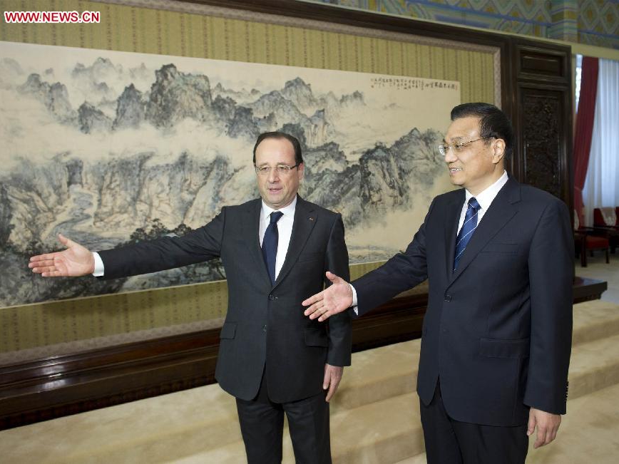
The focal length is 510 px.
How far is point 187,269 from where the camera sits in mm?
3685

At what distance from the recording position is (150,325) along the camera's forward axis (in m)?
3.57

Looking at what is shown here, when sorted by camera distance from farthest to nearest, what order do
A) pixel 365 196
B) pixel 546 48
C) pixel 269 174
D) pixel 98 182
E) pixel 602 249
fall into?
1. pixel 602 249
2. pixel 546 48
3. pixel 365 196
4. pixel 98 182
5. pixel 269 174

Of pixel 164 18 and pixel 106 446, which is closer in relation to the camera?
pixel 106 446

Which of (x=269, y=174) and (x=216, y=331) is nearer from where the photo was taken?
(x=269, y=174)

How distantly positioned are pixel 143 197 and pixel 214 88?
0.91 m

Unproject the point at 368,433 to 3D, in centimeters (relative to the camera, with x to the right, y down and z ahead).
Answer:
(36, 122, 310)

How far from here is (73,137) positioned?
3211 mm

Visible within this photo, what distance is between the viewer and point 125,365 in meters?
3.36

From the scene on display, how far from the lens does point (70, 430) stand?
2.91 meters

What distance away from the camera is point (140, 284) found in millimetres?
3530

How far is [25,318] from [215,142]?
5.52 ft

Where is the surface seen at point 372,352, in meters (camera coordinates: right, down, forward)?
(0.51, 0.97, 4.11)

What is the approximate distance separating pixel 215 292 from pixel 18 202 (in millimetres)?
1429

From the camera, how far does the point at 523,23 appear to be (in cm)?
725

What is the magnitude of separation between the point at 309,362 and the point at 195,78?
235cm

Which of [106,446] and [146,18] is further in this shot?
[146,18]

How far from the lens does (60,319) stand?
330 centimetres

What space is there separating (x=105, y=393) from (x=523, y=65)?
16.1 feet

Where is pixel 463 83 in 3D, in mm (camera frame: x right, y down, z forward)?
(1460, -1409, 4875)

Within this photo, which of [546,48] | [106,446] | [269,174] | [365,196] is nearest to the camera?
[269,174]

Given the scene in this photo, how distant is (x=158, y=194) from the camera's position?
3509mm

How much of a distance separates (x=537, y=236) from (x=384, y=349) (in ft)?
8.78
